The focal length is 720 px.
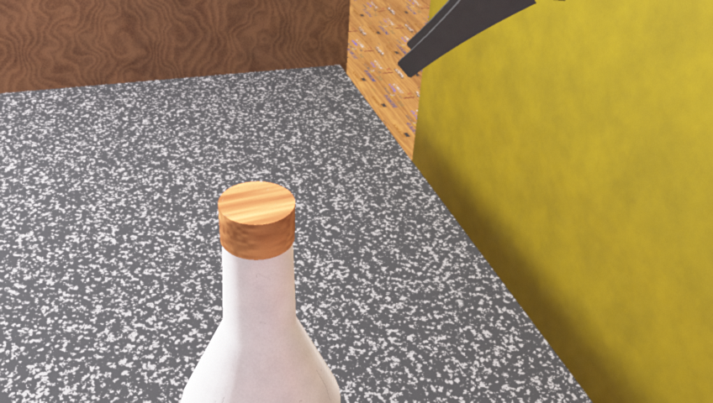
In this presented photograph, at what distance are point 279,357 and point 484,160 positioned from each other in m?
0.779

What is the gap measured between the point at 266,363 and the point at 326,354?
324mm

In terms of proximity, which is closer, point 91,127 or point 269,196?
point 269,196

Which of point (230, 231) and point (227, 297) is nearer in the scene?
point (230, 231)

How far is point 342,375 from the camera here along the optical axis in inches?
23.92

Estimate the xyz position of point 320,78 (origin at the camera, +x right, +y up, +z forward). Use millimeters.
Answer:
(-54, 185, 1090)

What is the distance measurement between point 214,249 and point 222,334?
16.95 inches

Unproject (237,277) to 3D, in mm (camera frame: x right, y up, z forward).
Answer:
(-47, -30, 289)

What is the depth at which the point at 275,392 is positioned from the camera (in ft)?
1.024

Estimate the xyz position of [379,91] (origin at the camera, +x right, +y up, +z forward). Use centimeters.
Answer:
(8.1, 38.6, 253.1)

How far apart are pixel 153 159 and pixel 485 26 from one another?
1.972 ft

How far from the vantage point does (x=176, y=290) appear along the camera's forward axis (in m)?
0.683

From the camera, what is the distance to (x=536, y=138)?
90.9 centimetres

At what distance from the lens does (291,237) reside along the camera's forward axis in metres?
0.287

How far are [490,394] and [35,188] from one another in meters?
0.542

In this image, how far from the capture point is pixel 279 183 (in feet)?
2.773

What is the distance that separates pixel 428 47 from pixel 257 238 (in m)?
0.153

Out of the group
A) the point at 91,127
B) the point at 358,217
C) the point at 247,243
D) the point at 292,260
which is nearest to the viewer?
the point at 247,243

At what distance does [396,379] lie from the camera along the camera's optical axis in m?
0.607

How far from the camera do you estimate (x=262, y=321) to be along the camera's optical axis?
0.299 metres

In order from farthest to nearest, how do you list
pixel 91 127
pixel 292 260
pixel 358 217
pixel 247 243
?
pixel 91 127 → pixel 358 217 → pixel 292 260 → pixel 247 243

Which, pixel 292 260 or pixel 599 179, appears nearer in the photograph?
pixel 292 260

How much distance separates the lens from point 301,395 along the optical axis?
12.59 inches
